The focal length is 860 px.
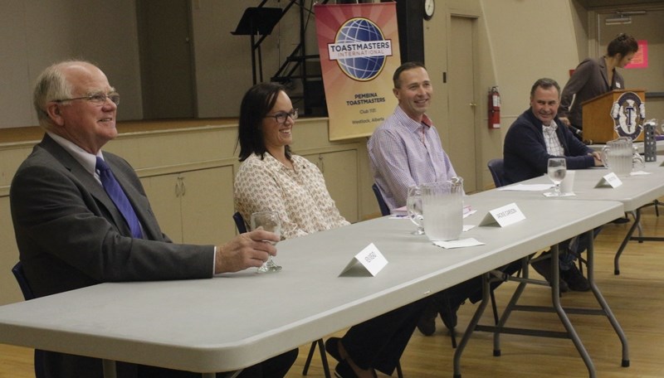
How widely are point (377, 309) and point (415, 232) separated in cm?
100

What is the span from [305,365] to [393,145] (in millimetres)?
1185

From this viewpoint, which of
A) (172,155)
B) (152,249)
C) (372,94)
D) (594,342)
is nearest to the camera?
(152,249)

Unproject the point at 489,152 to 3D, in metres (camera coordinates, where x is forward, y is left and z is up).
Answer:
(10.73, -1.97, 0.46)

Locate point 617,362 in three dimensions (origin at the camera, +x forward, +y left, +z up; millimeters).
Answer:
(3787, -1266, -770)

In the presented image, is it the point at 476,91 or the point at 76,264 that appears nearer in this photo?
the point at 76,264

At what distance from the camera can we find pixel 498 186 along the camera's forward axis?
15.7 feet

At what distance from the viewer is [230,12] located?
11.0 m

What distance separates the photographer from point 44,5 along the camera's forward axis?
991 cm

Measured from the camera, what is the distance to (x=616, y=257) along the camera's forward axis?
5551mm

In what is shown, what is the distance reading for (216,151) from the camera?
6766 mm

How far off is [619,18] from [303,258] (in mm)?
12146

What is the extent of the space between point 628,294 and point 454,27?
5.59m

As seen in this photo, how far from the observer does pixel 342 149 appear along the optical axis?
320 inches

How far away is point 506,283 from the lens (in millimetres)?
5430

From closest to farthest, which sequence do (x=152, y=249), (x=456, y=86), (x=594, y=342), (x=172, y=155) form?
(x=152, y=249) → (x=594, y=342) → (x=172, y=155) → (x=456, y=86)

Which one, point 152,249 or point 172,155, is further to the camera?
point 172,155

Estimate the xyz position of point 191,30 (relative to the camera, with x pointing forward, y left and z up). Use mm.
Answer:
(11250, 1850, 2090)

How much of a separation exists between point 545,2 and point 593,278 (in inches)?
348

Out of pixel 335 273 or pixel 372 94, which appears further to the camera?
pixel 372 94

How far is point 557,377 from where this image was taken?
361 cm

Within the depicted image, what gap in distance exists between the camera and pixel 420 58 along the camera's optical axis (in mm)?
8914

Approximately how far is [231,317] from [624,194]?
237 cm
